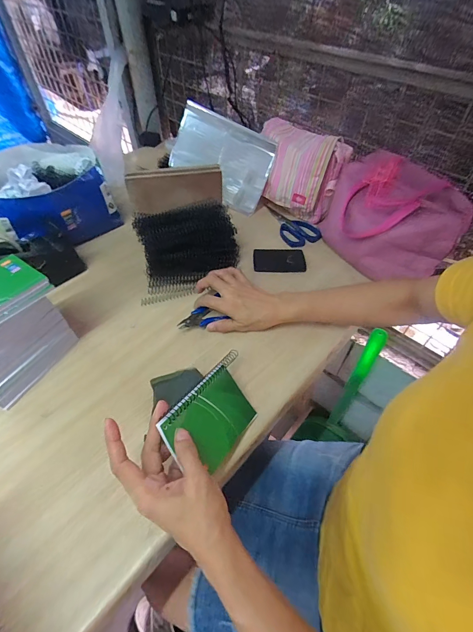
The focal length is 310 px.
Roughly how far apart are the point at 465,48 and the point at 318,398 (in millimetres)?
1036

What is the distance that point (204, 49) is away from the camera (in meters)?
0.801

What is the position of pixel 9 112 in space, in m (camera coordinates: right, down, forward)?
(-1.206, -1.078, 1.654)

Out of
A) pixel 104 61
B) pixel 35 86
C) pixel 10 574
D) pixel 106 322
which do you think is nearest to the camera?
pixel 10 574

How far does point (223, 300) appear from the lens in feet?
1.635

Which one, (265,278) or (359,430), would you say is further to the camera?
(359,430)

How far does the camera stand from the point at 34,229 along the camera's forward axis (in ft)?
1.869

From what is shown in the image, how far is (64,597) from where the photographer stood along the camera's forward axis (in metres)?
0.315

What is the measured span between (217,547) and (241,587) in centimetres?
3.6

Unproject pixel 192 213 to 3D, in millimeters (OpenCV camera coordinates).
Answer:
(-81, -192, 582)

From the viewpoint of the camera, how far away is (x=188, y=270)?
59.6cm

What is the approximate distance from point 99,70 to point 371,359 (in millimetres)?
1334

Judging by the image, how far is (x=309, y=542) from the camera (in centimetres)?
48.9

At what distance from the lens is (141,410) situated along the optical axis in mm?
430

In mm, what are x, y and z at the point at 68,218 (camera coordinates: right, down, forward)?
(-321, -186, 598)

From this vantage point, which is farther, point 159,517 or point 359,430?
point 359,430

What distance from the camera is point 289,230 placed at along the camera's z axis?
71.9 centimetres

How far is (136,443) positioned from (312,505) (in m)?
0.312

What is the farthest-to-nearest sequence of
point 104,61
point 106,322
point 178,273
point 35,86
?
point 35,86
point 104,61
point 178,273
point 106,322

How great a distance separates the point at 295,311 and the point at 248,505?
13.81 inches

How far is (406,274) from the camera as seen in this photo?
590 mm

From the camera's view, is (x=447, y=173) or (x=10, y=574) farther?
(x=447, y=173)

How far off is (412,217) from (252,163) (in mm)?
368
